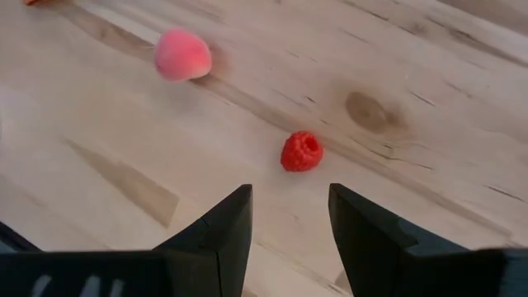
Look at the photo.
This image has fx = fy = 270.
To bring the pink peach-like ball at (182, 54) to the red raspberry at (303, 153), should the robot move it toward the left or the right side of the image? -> right
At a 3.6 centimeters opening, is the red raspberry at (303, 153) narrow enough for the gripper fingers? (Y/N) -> Y.
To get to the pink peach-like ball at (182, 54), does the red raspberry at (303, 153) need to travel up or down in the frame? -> up
